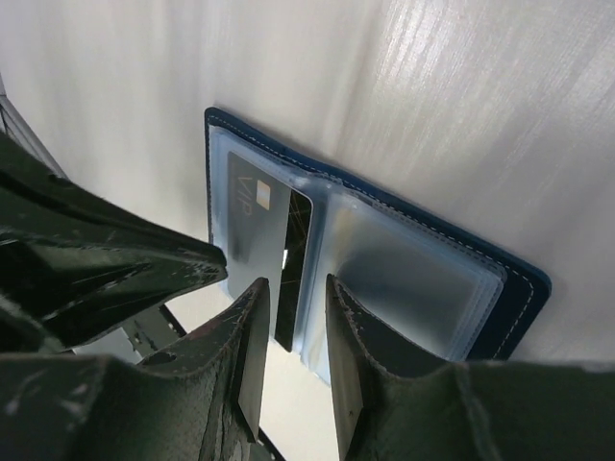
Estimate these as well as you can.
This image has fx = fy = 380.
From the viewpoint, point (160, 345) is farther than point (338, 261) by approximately 21.9 cm.
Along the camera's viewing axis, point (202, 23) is 16.7 cm out.
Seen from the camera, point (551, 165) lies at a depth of 9.1 cm.
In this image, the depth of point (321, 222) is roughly 14.5 cm.
